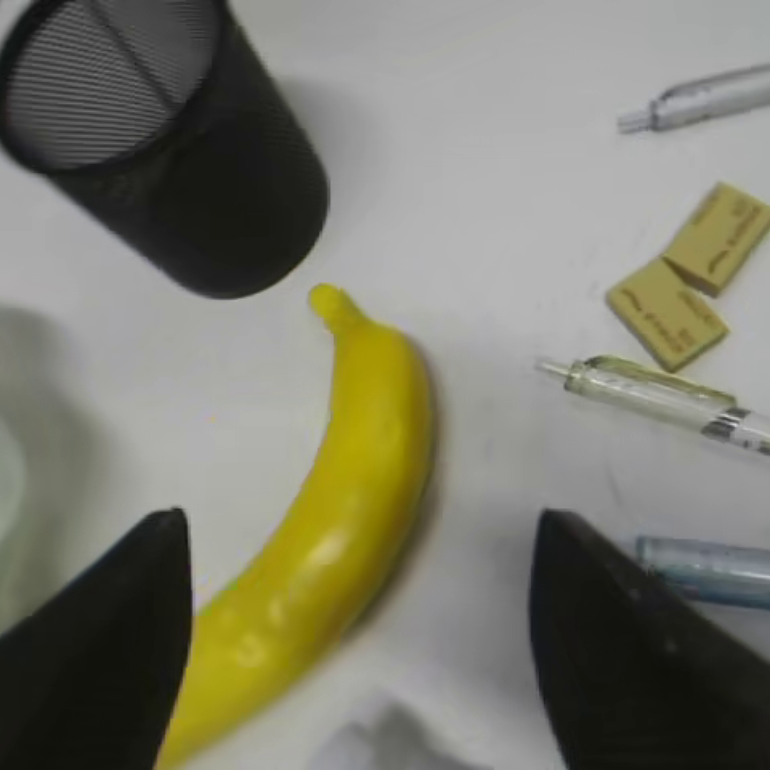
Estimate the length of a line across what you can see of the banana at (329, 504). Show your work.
Real span: about 13.3 cm
Edge pixels: (255, 715), (392, 328)
Span in the image = sqrt((392 - 255)^2 + (715 - 328)^2) = 411 px
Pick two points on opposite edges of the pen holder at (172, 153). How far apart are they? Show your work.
Real span: about 7.6 cm
Edge pixels: (99, 221), (243, 30)
Span in the image = sqrt((243 - 99)^2 + (221 - 30)^2) = 239 px
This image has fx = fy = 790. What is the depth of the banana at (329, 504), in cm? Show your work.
Distance from the camera = focal length * real span / span in the image = 790 * 13.3 / 411 = 25.6 cm
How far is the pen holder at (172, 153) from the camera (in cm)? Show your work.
Distance from the camera = focal length * real span / span in the image = 790 * 7.6 / 239 = 25.1 cm
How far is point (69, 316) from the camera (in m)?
0.343
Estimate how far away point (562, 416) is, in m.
0.265
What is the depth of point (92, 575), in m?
0.096
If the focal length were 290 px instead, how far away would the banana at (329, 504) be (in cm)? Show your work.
Distance from the camera = focal length * real span / span in the image = 290 * 13.3 / 411 = 9.4 cm
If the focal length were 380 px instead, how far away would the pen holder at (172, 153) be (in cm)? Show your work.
Distance from the camera = focal length * real span / span in the image = 380 * 7.6 / 239 = 12.1 cm
